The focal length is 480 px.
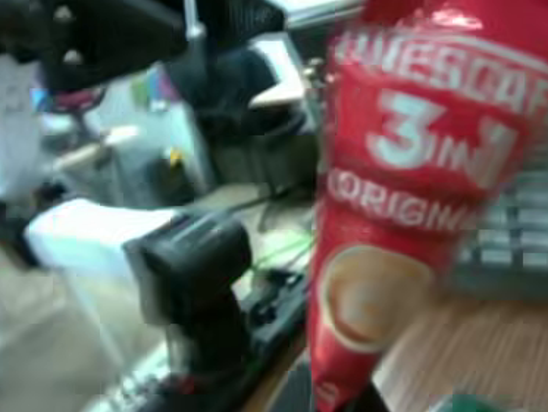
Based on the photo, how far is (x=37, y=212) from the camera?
523 mm

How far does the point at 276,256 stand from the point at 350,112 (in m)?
0.559

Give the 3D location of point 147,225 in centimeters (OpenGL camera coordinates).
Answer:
(-10.2, -1.7, -40.8)

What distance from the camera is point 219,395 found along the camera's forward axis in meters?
0.398

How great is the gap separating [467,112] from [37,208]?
54.0 cm

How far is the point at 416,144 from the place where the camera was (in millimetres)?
62

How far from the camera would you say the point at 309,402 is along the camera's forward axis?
2.91 inches

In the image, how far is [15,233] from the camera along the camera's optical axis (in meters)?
0.510

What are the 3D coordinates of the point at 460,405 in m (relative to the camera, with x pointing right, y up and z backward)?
(0.132, -0.141, -0.321)

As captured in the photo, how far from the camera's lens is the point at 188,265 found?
346mm

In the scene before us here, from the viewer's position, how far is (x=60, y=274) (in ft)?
1.651

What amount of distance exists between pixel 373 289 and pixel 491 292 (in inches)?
16.59

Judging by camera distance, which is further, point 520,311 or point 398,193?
point 520,311

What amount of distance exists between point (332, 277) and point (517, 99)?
0.116 feet

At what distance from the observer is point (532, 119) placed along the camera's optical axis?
6.0 cm

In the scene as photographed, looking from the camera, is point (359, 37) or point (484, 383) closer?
point (359, 37)

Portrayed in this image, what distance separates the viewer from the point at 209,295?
355 millimetres

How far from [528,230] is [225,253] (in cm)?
25.0

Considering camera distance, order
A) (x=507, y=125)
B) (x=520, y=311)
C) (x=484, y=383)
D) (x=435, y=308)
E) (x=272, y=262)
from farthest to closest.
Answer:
(x=272, y=262)
(x=435, y=308)
(x=520, y=311)
(x=484, y=383)
(x=507, y=125)

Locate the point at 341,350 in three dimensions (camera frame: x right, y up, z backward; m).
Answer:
(0.010, -0.022, -0.071)

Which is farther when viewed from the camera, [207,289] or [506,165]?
[207,289]

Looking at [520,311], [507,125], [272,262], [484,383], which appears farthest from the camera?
[272,262]
